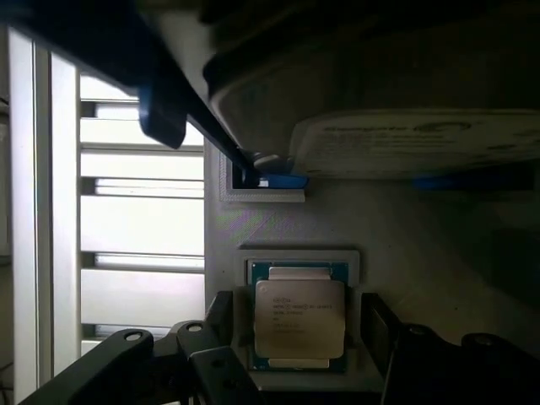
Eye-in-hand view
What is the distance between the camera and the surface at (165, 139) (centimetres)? approximately 4.2 cm
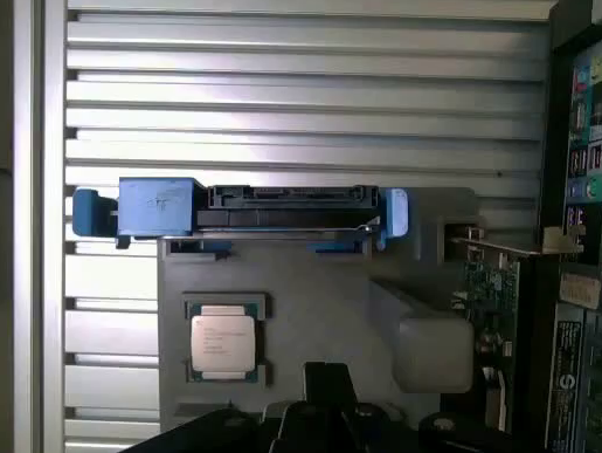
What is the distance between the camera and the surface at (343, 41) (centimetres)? approximately 31.8 cm
